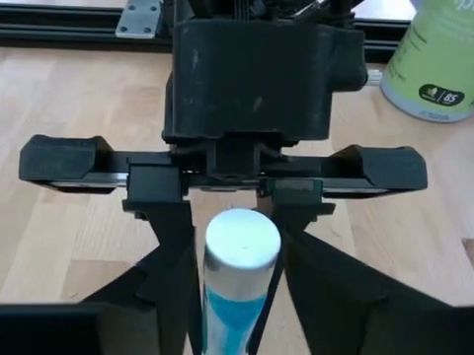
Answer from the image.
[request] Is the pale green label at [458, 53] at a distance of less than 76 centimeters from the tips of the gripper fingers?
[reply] Yes.
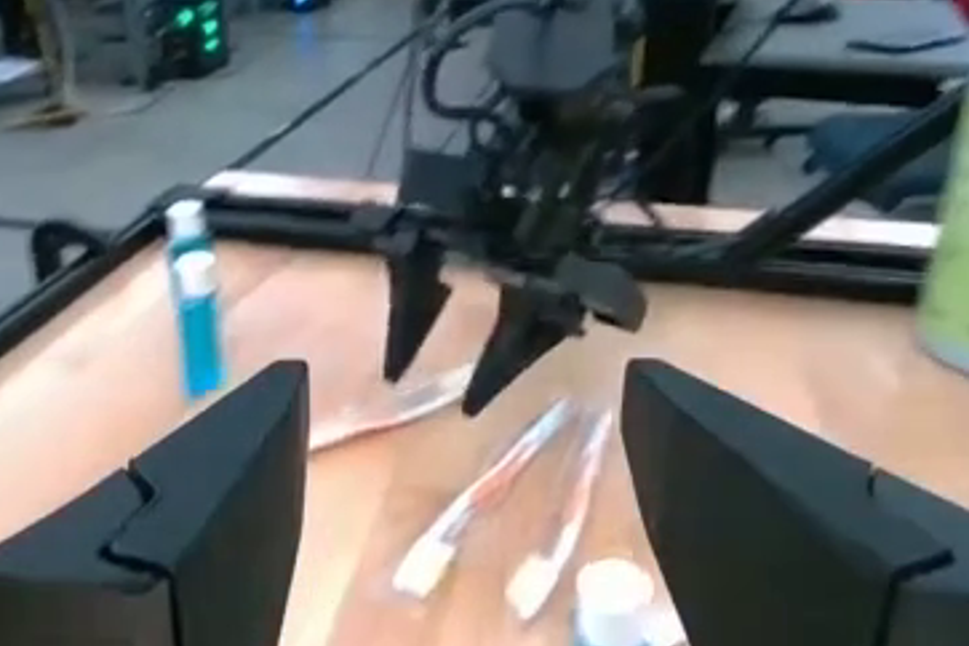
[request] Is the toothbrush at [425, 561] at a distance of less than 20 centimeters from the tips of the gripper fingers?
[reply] No.
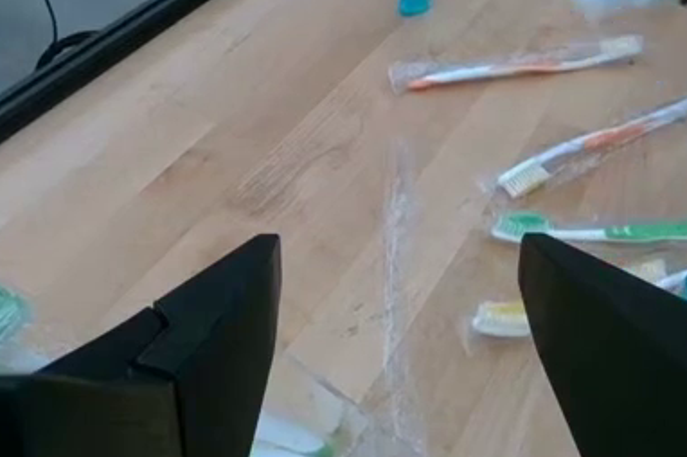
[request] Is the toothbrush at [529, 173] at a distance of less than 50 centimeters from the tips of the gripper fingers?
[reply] Yes.
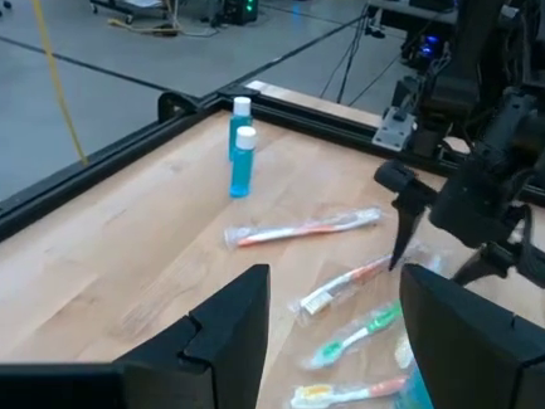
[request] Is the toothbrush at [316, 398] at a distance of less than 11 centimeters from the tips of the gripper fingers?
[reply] No.
